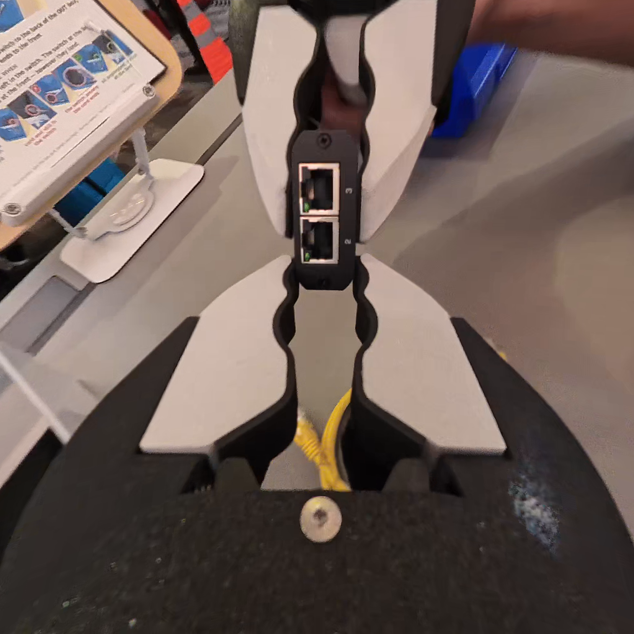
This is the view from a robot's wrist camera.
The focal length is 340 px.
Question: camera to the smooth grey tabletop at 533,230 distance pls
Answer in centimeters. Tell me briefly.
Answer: 26.4cm from the camera.

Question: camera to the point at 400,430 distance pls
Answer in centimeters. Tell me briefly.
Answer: 6.7cm from the camera.

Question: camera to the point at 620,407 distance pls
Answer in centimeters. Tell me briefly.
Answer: 19.8cm from the camera.

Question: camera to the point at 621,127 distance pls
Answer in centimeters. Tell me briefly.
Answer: 27.6cm from the camera.

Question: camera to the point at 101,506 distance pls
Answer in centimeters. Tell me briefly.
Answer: 5.8cm from the camera.

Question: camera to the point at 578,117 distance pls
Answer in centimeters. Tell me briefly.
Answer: 29.7cm from the camera.

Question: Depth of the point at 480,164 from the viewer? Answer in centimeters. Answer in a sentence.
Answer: That's 31.4cm.

